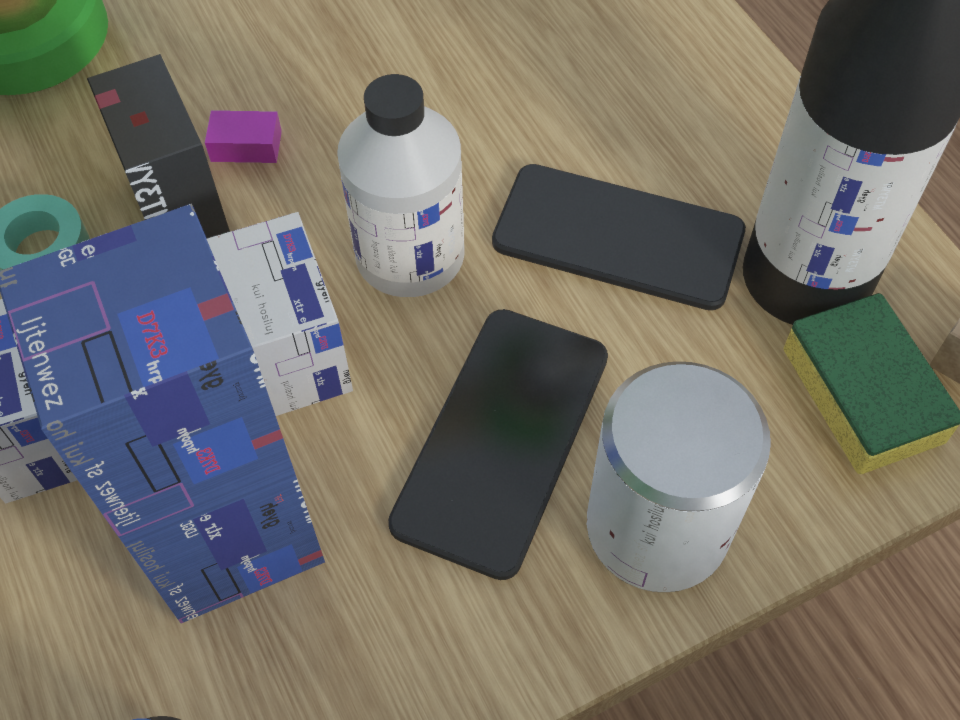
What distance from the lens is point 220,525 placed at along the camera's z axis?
52.0 cm

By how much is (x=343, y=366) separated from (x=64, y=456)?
220 mm

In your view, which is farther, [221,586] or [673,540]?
[221,586]

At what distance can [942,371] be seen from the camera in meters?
0.65

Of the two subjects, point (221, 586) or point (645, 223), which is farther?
point (645, 223)

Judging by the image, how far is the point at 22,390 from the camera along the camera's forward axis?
0.57 m

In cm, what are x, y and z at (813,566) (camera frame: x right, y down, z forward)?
(17.0, 10.5, 59.9)

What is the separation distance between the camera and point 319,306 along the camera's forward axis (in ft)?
1.95

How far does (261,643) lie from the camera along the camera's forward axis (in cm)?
58.1

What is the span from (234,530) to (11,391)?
139 millimetres

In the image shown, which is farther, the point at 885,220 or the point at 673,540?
the point at 885,220

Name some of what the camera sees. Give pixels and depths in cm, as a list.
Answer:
- bottle [403,190]: 60.6 cm
- sponge [871,383]: 62.0 cm

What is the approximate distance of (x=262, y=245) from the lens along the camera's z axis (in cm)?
61.5

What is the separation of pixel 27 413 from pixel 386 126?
22.3 centimetres

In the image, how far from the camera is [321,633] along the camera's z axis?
58.4cm

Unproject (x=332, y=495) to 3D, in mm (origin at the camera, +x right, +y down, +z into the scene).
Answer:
(-78, 72, 622)

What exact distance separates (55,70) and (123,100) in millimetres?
144

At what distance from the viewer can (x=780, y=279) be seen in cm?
64.9
